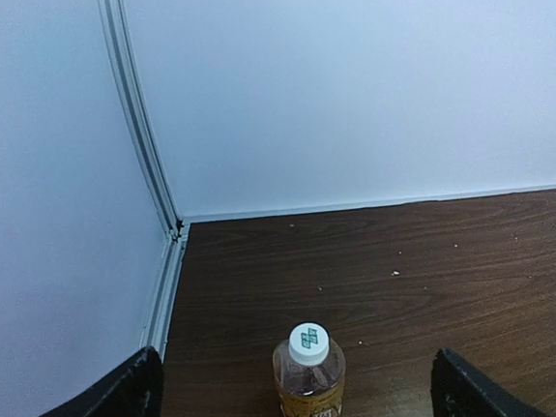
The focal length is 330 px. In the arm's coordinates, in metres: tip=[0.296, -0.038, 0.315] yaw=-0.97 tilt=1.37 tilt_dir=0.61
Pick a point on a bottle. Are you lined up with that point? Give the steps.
Bottle: pixel (307, 361)
Spot straight below the gripper: below the image
Error right in the image ≈ 0.003 m
Error up in the image ≈ 0.067 m
Image right, in the arm's axes = (cos(yaw), sin(yaw)) = (cos(-0.97), sin(-0.97)) = (0.565, -0.825)
Image up, in the arm's axes = (-sin(yaw), cos(yaw)) = (0.825, 0.565)
Move = error right × image right + error up × image up = 0.003 × (0.565, -0.825) + 0.067 × (0.825, 0.565) = (0.057, 0.035) m
New position = tip + move = (0.296, -0.038) + (0.057, 0.035) = (0.353, -0.003) m
Length of the move = √(0.057² + 0.035²) = 0.067 m
Lined up (within 0.02 m)? 0.067 ≥ 0.02, so no
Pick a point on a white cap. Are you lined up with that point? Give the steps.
White cap: pixel (309, 340)
Spot straight below the gripper: below the image
Error right in the image ≈ 0.004 m
Error up in the image ≈ 0.081 m
Image right, in the arm's axes = (cos(yaw), sin(yaw)) = (cos(-0.97), sin(-0.97)) = (0.565, -0.825)
Image up, in the arm's axes = (-sin(yaw), cos(yaw)) = (0.825, 0.565)
Move = error right × image right + error up × image up = 0.004 × (0.565, -0.825) + 0.081 × (0.825, 0.565) = (0.069, 0.042) m
New position = tip + move = (0.296, -0.038) + (0.069, 0.042) = (0.365, 0.004) m
Length of the move = √(0.069² + 0.042²) = 0.081 m
Lined up (within 0.02 m)? 0.081 ≥ 0.02, so no
